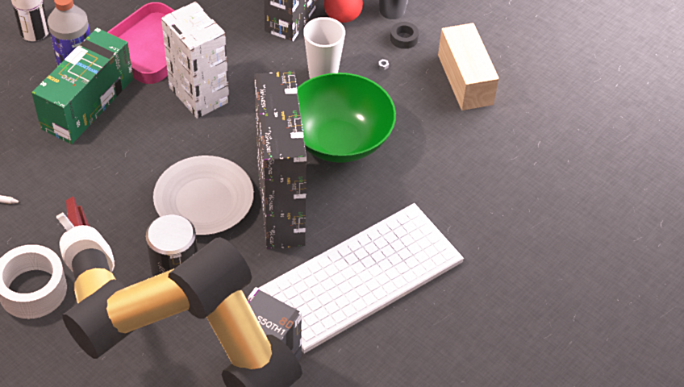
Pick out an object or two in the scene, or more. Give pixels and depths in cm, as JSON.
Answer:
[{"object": "box", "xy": [196, 59], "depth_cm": 197.6}]

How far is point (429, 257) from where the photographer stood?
1.905 metres

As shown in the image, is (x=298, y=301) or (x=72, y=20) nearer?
(x=298, y=301)

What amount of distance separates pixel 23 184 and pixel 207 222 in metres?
0.315

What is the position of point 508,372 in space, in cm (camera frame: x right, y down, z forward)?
(24.7, 26.7, 179.9)

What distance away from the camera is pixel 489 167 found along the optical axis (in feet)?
6.692

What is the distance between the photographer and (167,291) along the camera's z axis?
4.902 feet

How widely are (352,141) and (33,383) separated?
2.176 ft

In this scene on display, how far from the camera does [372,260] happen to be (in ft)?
6.215

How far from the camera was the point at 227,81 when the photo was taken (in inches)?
81.44

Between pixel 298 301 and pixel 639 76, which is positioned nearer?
pixel 298 301

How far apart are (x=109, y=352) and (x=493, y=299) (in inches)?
23.22

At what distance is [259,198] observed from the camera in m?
1.983

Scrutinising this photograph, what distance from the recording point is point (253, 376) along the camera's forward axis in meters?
1.525

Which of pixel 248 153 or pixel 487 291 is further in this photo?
pixel 248 153

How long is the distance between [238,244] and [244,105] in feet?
0.975

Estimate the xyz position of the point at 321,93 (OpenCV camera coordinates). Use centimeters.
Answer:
(-3.5, -17.3, 208.1)

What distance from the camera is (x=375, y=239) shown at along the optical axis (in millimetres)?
1923
